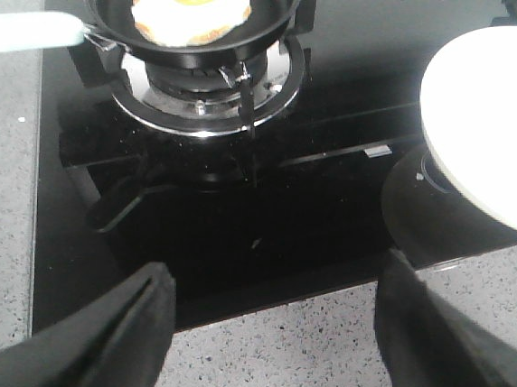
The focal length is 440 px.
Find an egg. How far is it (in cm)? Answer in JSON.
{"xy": [171, 23], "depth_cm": 33.7}
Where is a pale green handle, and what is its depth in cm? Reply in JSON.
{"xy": [30, 31], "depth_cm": 26.8}
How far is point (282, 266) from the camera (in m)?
0.298
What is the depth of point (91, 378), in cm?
7.3
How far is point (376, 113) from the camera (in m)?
0.386
